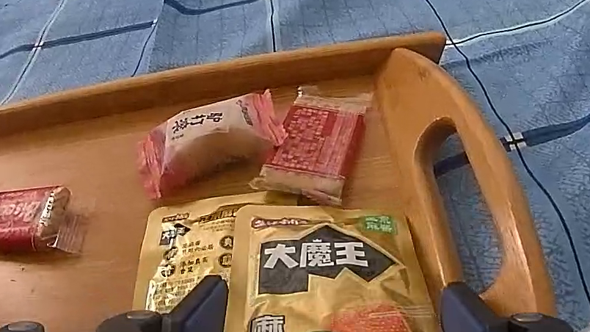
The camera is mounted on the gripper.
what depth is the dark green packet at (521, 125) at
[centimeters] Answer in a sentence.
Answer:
The camera can't see the dark green packet from here.
Find a gold pouch. Give the pixel, then the depth in centimeters.
Answer:
(181, 263), 19.9cm
How wide does the red cracker packet at (316, 145) measure, in centimeters? Tell me briefly.
Answer:
3.3cm, roughly.
Check whether the camera can see a red biscuit packet.
Answer:
Yep
